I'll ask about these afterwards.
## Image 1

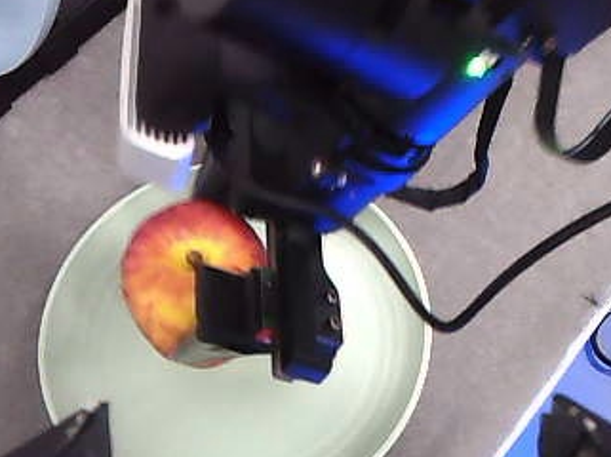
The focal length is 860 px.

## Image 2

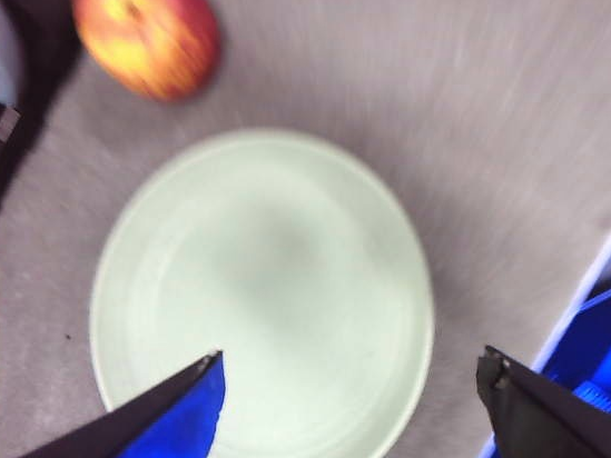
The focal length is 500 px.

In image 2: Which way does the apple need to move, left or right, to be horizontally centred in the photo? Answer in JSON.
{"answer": "right"}

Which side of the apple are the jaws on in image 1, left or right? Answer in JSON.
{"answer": "right"}

